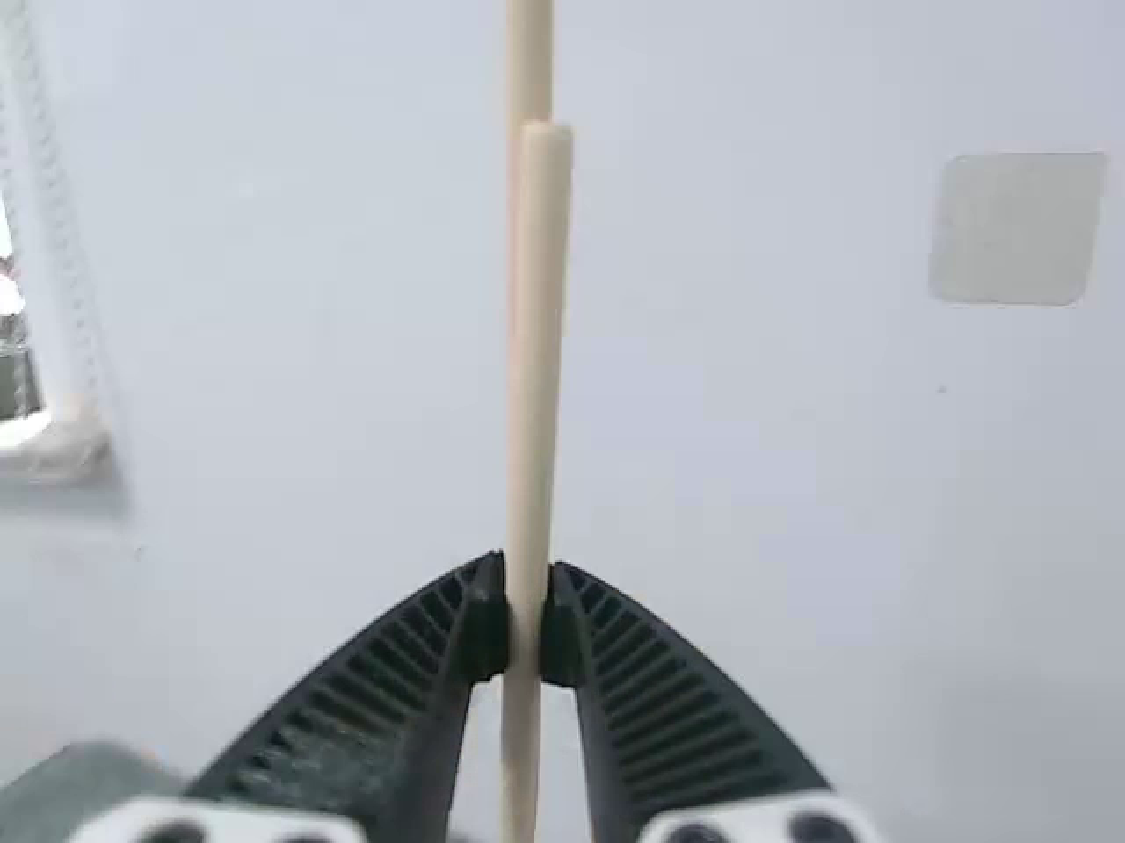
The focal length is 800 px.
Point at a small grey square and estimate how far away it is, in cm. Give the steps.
Pixel: (1016, 211)
Opposite edges: (1015, 302), (1020, 152)
Apparent size = sqrt((1020 - 1015)**2 + (302 - 152)**2) = 150 px
Real size ~ 6.1 cm
Depth = focal length * real size / apparent size = 800 * 6.1 / 150 = 32.5 cm
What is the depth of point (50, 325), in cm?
54.5
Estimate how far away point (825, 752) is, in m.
0.42
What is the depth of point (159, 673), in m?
0.61
